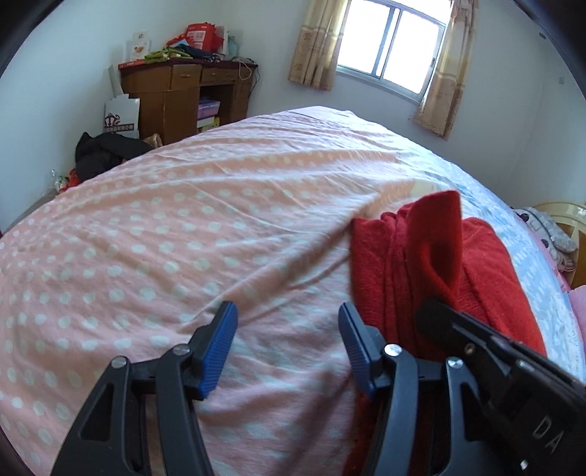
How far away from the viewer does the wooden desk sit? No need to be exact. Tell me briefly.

The depth of the wooden desk is 104 centimetres.

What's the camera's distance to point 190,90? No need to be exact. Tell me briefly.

The scene depth at point 190,90 is 112 centimetres.

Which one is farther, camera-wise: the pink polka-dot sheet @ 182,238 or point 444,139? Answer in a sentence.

Ranking the pink polka-dot sheet @ 182,238 and point 444,139 by depth, the farther comes out as point 444,139.

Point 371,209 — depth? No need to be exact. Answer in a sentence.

From where the picture was taken, point 371,209 is about 23 centimetres away.

